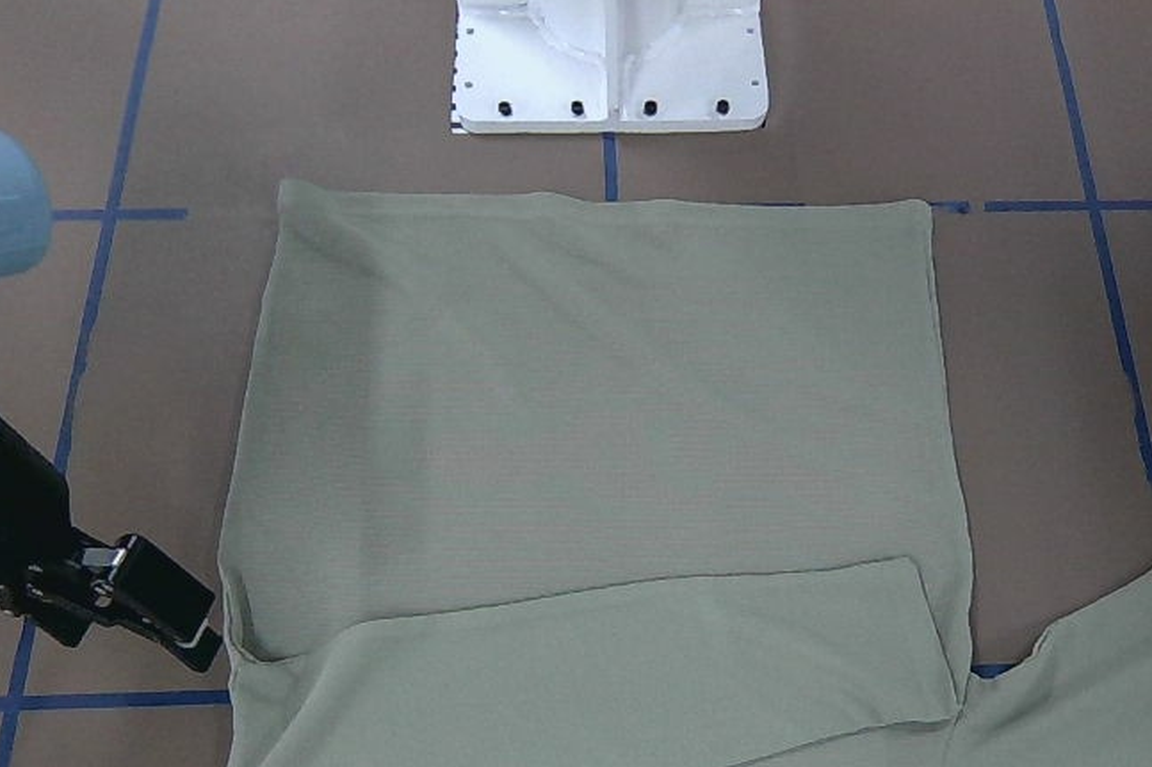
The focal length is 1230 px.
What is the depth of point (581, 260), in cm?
97.2
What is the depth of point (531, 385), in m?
0.921
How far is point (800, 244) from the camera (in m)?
0.993
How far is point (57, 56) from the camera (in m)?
1.045
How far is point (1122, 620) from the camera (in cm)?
86.7
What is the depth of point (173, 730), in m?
0.809
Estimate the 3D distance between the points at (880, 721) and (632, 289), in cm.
38.7
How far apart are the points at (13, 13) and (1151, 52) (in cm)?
100.0
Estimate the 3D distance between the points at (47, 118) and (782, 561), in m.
0.711
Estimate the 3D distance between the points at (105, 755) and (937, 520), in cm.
58.7
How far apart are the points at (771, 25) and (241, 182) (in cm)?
47.0
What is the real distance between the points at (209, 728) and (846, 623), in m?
0.433
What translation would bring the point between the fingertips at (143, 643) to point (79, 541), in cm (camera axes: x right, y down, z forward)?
1.2, -5.7, -9.3
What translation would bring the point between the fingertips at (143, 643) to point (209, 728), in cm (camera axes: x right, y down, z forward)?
-1.9, 7.0, 13.8
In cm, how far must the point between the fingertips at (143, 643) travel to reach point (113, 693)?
17.2
